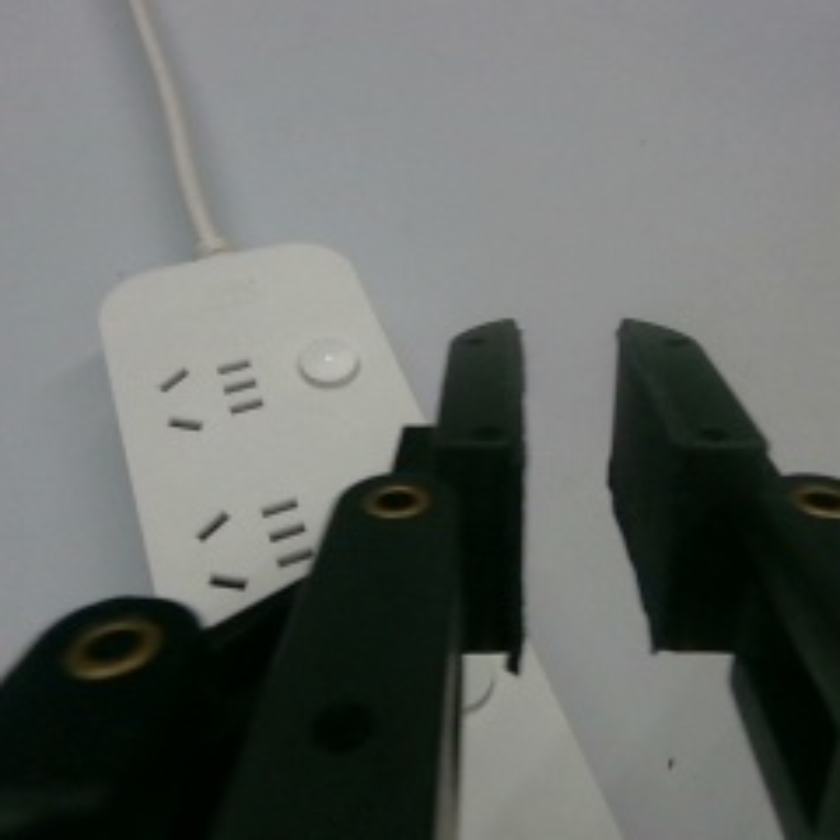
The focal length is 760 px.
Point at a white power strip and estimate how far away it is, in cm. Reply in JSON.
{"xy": [264, 400], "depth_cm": 18.6}
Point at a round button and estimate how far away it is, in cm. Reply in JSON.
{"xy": [327, 358], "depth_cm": 19.4}
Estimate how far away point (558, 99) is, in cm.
33.8
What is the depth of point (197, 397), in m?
0.184
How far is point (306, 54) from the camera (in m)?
0.337
